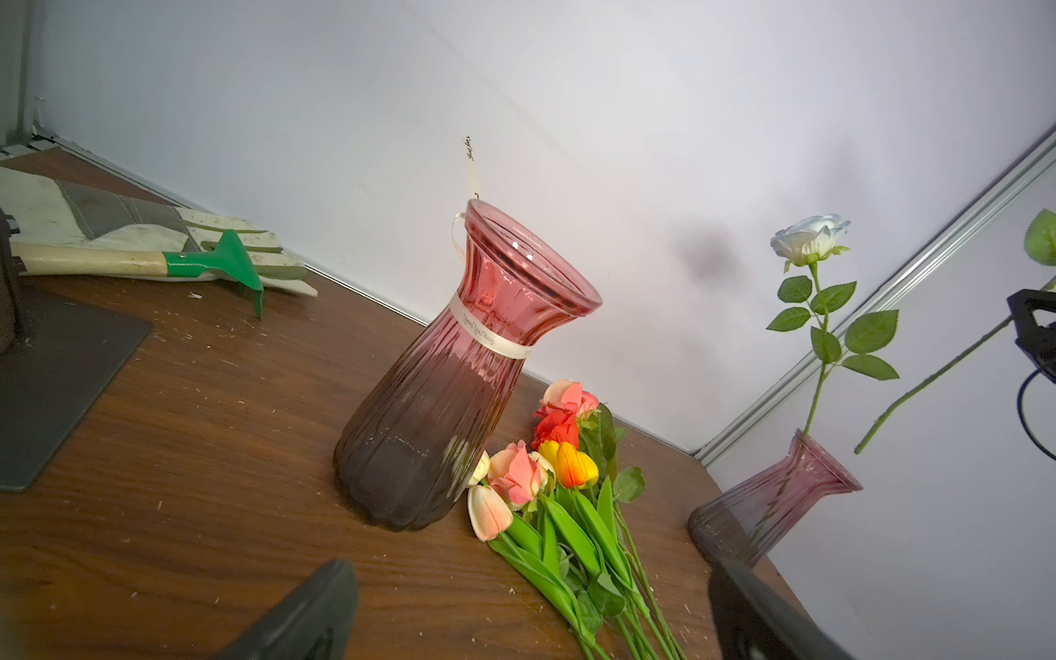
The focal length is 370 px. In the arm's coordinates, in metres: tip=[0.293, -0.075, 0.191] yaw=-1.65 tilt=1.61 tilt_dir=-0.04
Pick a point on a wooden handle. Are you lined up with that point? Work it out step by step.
Wooden handle: pixel (133, 264)
Going straight down, the gripper lands: below the image
Gap right in the image ≈ -0.271 m
Gap up in the image ≈ 0.222 m
Image right, in the arm's axes = (cos(yaw), sin(yaw)) = (cos(-1.65), sin(-1.65)) = (-0.079, -0.997)
Image up, in the arm's axes = (-sin(yaw), cos(yaw)) = (0.997, -0.079)
Move = gap right * image right + gap up * image up = -0.271 * (-0.079, -0.997) + 0.222 * (0.997, -0.079) = (0.243, 0.253) m
Goal = tip + move = (0.293, -0.075) + (0.243, 0.253) = (0.536, 0.178) m
Distance to move = sqrt(0.243^2 + 0.253^2) = 0.351 m
Lined up (within 0.02 m)? 0.351 >= 0.02, so no
